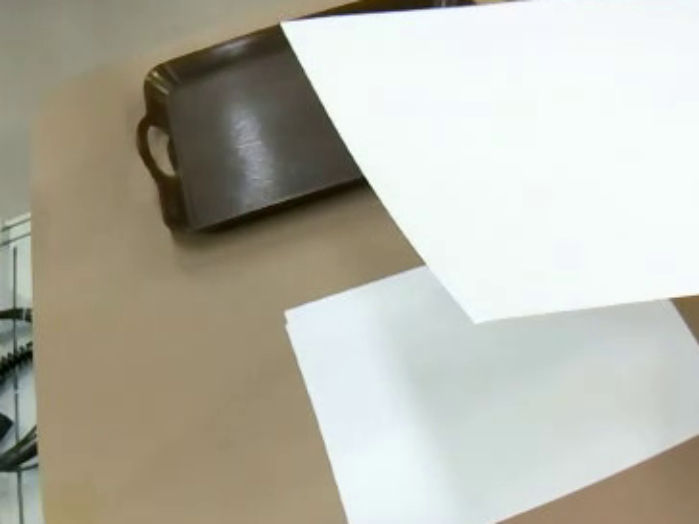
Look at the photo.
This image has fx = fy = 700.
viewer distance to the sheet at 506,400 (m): 0.488
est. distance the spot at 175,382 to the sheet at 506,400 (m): 0.256
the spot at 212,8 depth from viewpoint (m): 2.552
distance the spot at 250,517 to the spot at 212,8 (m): 2.443
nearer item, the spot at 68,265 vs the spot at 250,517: spot at 250,517
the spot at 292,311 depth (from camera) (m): 0.560
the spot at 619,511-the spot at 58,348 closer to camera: spot at 619,511
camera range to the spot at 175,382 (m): 0.532
